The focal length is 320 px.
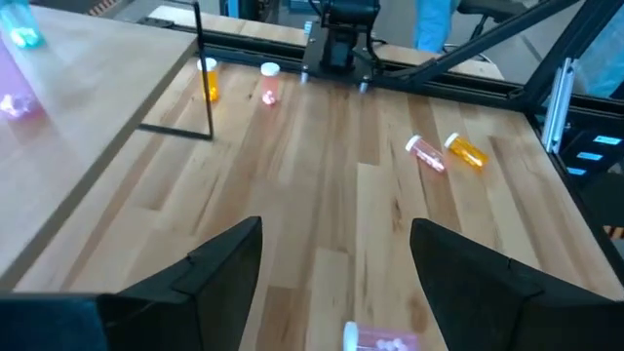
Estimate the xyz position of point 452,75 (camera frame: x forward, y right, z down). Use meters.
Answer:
(0.588, 0.260, -0.192)

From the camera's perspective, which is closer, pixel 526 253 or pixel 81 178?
pixel 81 178

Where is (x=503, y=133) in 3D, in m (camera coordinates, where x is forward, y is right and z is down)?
(0.530, 0.321, -0.076)

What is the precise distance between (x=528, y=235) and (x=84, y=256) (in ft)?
1.65

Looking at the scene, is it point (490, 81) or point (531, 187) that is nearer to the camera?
point (531, 187)

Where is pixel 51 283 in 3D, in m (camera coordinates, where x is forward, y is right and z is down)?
(0.287, -0.241, 0.096)

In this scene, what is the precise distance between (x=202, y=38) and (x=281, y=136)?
169 mm

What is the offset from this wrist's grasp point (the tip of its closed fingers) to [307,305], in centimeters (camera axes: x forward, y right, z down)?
(19.4, -1.6, 10.3)

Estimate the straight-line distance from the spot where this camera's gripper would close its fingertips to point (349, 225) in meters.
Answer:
0.26

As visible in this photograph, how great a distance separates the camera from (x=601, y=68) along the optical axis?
2118mm

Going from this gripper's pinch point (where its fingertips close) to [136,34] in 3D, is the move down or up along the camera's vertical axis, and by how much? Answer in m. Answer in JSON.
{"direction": "up", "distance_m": 0.162}

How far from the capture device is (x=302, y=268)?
32.7 centimetres

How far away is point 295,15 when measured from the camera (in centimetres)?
227.4

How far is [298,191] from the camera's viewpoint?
0.39m

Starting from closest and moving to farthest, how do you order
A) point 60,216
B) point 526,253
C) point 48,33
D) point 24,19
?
1. point 60,216
2. point 24,19
3. point 48,33
4. point 526,253

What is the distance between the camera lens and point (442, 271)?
0.288 feet

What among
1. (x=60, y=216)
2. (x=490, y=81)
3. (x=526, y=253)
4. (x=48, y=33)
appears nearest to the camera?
(x=60, y=216)

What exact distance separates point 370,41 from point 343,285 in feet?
1.36

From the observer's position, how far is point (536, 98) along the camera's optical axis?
55.6 centimetres

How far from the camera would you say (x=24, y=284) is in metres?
0.28

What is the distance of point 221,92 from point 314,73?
0.526 ft

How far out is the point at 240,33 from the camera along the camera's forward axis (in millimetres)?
621

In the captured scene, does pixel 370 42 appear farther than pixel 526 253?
Yes

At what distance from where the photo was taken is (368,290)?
32.1 centimetres

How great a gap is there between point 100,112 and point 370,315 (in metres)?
0.29

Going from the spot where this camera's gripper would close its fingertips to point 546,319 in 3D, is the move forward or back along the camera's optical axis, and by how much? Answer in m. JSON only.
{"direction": "back", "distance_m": 0.054}

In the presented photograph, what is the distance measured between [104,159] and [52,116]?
2.28 inches
